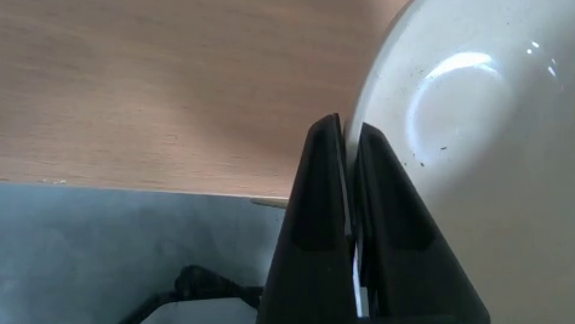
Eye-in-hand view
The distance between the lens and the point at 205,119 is 0.184 m.
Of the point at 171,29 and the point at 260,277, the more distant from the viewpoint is the point at 260,277.
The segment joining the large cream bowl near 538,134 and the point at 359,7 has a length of 0.122 m.
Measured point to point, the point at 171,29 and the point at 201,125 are 0.045 m apart.
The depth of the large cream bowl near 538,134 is 0.171 m.
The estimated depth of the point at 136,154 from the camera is 0.170 m.
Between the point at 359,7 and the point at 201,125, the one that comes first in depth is the point at 201,125.
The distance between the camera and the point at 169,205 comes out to 0.946 m.
